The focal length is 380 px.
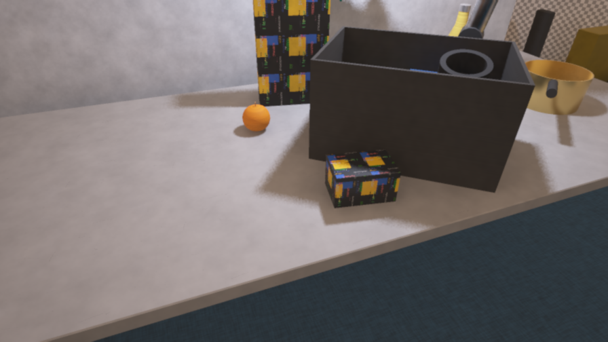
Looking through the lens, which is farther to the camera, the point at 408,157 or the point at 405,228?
the point at 408,157

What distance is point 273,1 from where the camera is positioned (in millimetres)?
897

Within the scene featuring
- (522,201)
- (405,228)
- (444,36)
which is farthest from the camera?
(444,36)

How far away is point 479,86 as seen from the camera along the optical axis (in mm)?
638

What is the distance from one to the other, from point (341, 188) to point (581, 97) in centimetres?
77.9

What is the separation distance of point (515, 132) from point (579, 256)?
3.966ft

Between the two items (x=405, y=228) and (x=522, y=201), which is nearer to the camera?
(x=405, y=228)

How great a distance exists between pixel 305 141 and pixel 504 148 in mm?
417

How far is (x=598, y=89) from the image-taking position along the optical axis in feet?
3.835

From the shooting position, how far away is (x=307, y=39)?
3.155ft

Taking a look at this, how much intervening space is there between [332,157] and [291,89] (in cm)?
38.6

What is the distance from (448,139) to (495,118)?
0.085 m

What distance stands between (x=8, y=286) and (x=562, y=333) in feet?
4.926

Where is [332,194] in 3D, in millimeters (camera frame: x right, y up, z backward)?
(53, -43, -694)

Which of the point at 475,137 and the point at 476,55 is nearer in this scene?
the point at 475,137

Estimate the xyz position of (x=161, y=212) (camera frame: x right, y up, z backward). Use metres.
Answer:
(-0.257, -0.075, -0.680)

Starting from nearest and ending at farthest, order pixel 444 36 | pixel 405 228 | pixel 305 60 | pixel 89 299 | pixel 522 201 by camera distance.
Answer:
pixel 89 299 → pixel 405 228 → pixel 522 201 → pixel 444 36 → pixel 305 60

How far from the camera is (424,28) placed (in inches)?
54.67

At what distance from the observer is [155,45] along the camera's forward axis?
3.583 ft

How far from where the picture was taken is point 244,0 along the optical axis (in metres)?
1.114

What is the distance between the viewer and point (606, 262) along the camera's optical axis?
4.913 feet

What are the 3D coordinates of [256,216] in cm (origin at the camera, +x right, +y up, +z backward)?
(-8.4, -8.1, -67.5)

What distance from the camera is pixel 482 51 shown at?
0.837m
